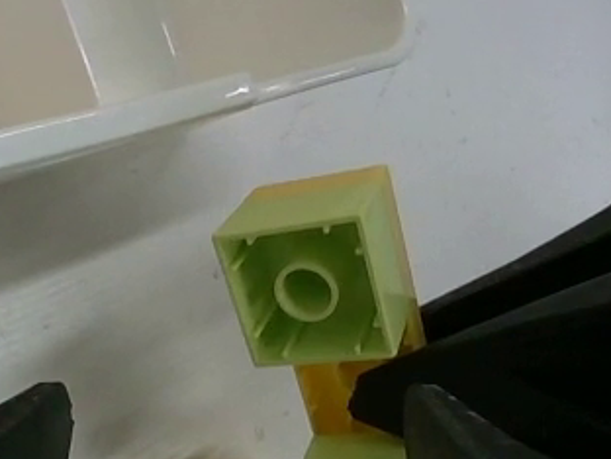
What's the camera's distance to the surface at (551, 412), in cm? 15.8 cm
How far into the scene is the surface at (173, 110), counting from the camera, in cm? 16.3 cm
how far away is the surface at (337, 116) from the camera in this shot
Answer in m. 0.332 m
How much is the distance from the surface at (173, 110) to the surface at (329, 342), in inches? 2.3 in
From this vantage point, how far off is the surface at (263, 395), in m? 0.282 m
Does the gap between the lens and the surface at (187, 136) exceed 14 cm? yes
